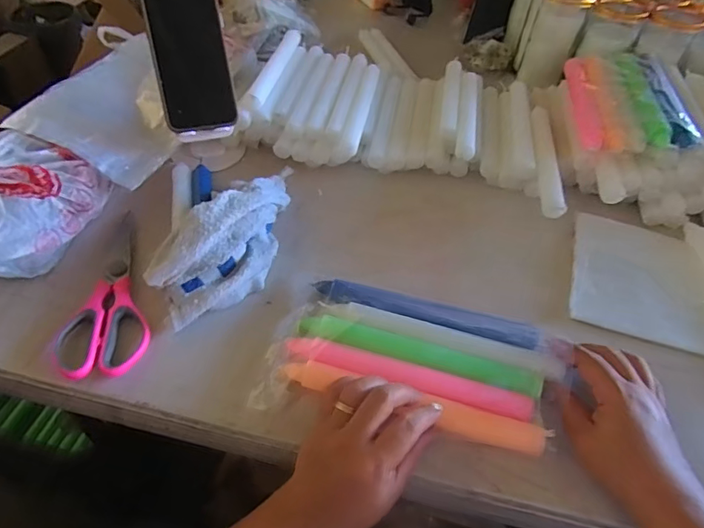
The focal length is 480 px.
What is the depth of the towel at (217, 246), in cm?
47.4
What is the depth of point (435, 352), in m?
0.40
